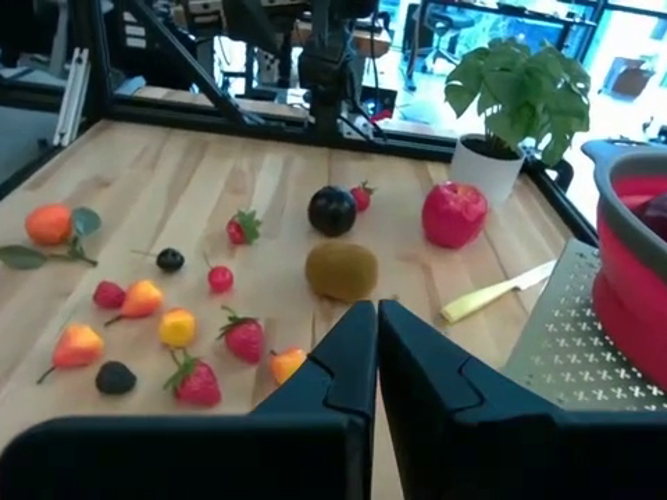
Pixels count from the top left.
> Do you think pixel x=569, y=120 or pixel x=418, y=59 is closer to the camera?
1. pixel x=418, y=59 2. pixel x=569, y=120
2.
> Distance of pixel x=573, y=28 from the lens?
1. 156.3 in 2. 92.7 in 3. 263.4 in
1.
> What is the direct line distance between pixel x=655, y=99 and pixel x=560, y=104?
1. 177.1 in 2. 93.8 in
1.
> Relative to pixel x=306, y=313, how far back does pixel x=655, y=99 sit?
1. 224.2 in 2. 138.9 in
2.
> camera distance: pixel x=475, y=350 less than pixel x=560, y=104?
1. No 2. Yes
2.
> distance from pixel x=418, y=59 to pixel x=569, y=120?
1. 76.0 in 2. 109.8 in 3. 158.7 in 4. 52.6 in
3.
